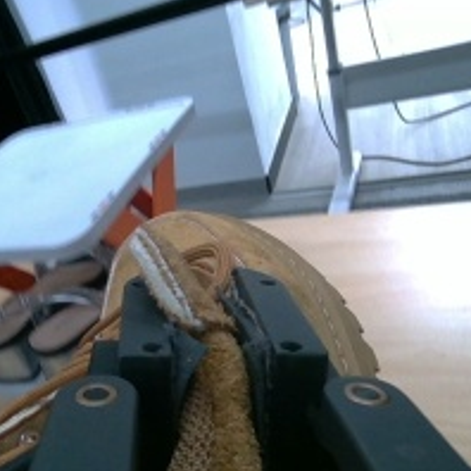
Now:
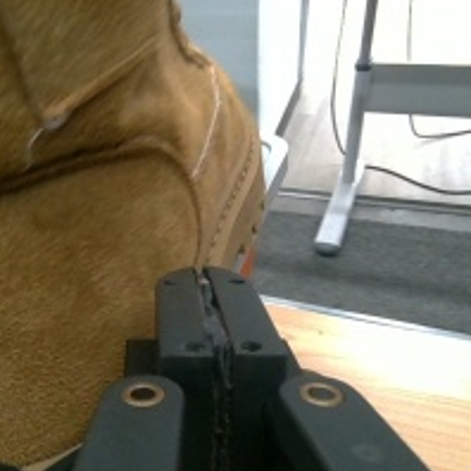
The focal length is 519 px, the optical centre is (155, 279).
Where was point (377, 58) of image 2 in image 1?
[346, 62]
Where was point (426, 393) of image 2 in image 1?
[326, 241]
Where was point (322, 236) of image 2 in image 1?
hidden
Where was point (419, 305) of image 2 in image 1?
hidden
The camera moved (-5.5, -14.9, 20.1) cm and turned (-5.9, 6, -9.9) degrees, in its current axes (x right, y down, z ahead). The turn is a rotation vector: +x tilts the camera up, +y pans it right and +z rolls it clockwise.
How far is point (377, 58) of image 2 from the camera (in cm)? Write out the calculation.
Same point in image 1: (346, 62)
Lens distortion: small
With the camera's turn undone = (346, 62) rotated by (5.9, -6, 9.9) degrees = (333, 38)
Disparity in x = 333 - 377 = -44 px
Pixels from centre = 333 - 155 = 178 px
Depth = (focal length * move right - pixels from centre * move ahead) / disparity = (519 * (-5.5) - 178 * 20.1) / (-44) = (-2854.5 - 3577.8) / (-44) = -6432.3 / (-44) = 146.2 cm
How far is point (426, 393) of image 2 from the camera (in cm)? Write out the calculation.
Same point in image 1: (326, 241)
Lens distortion: small
With the camera's turn undone = (326, 241) rotated by (5.9, -6, 9.9) degrees = (278, 214)
Disparity in y = 214 - 393 = -179 px
Pixels from centre = 214 - 279 = -65 px
Depth = (focal length * move down - pixels from centre * move ahead) / disparity = (519 * (-14.9) - (-65) * 20.1) / (-179) = (-7733.1 - (-1306.5)) / (-179) = -6426.6 / (-179) = 35.9 cm
